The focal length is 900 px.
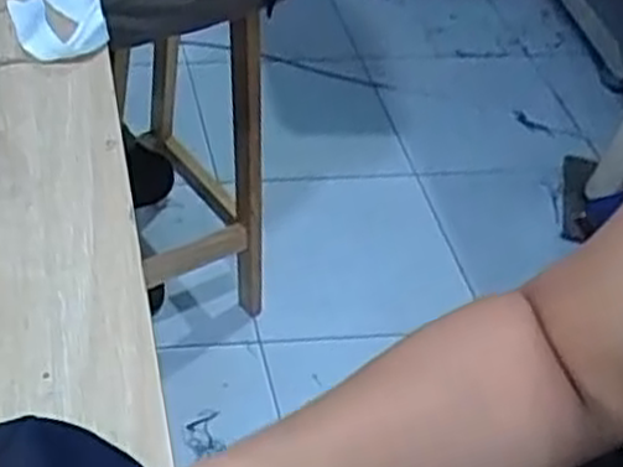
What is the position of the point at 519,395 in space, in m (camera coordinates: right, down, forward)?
(0.080, 0.066, 0.383)

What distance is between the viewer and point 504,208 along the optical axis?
1.858m

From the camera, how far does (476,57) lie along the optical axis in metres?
2.140

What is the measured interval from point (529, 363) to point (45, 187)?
12.14 inches

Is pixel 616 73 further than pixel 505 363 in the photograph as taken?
Yes

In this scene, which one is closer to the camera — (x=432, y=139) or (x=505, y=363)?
(x=505, y=363)

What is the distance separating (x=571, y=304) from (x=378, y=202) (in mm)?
1422

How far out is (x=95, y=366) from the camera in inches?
18.32

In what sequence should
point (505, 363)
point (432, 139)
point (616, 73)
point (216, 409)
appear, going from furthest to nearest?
point (616, 73)
point (432, 139)
point (216, 409)
point (505, 363)

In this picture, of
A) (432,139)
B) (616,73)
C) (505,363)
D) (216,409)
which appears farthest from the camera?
(616,73)

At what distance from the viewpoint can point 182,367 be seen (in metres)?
1.418

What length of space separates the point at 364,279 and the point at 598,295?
1.278 m

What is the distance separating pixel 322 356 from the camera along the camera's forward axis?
1.517 metres

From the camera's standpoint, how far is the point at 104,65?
0.646 m

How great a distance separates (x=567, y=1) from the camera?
2.267 metres

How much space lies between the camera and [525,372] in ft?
1.264

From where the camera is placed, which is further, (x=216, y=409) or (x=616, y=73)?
(x=616, y=73)

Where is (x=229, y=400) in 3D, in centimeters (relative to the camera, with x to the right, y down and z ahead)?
(-12.6, 25.9, 139.0)

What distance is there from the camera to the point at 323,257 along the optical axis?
1.673 metres

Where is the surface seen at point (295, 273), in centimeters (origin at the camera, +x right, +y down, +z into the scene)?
(-3.2, 7.0, 161.3)

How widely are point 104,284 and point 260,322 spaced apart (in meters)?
1.020

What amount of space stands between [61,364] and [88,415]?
34 mm

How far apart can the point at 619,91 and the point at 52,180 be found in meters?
1.790
